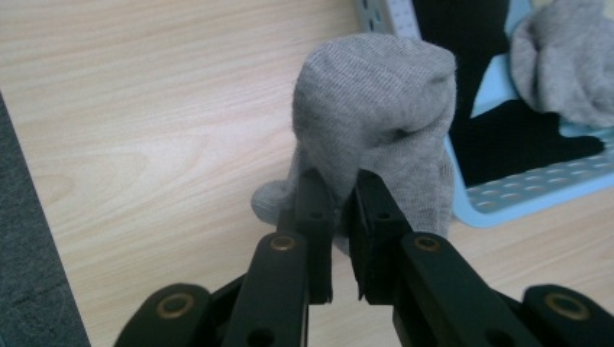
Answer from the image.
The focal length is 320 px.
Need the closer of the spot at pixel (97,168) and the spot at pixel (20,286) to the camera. spot at pixel (97,168)
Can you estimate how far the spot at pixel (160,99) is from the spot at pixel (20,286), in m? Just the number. 0.942
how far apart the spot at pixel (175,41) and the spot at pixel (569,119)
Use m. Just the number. 0.283
